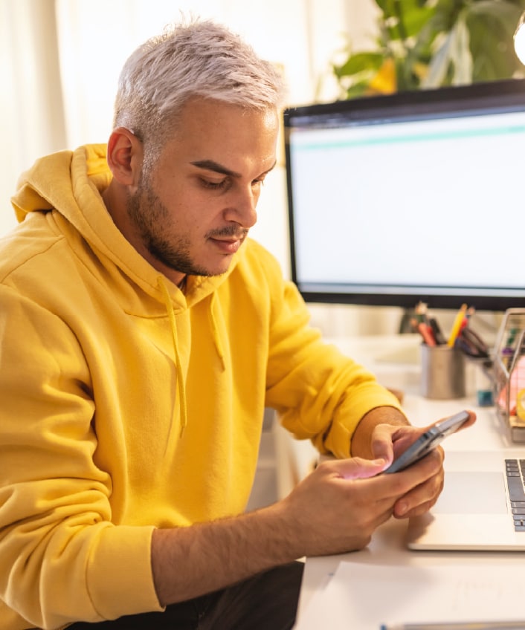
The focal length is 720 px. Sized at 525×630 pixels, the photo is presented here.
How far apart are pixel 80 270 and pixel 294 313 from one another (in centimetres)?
37

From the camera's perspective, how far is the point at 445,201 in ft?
3.89

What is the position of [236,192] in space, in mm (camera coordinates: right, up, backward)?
(-29, 140, -817)

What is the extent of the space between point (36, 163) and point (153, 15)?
3.16 feet

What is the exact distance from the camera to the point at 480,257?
3.84 feet

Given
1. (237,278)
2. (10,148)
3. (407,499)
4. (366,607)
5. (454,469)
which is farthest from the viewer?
(10,148)

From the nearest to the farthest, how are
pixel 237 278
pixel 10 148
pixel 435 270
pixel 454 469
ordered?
1. pixel 454 469
2. pixel 237 278
3. pixel 435 270
4. pixel 10 148

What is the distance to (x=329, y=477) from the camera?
2.18ft

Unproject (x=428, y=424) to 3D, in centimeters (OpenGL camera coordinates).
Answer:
(23, -15, -100)

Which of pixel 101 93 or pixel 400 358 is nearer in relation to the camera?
pixel 400 358

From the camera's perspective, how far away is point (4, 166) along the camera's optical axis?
162 centimetres

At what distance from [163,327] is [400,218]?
0.55 meters

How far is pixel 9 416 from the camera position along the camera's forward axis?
662 millimetres

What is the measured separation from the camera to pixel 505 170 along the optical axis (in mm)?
1119

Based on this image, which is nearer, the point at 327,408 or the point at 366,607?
the point at 366,607

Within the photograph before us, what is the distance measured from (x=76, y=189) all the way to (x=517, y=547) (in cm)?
59

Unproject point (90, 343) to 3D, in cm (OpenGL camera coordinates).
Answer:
(-17, -3, -73)

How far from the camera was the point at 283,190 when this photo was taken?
5.93 feet

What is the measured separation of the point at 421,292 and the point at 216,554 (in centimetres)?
71

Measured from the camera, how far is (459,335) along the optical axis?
1167 mm

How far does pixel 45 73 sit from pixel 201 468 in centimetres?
115

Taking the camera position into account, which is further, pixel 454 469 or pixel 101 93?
pixel 101 93

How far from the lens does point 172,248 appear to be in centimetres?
84
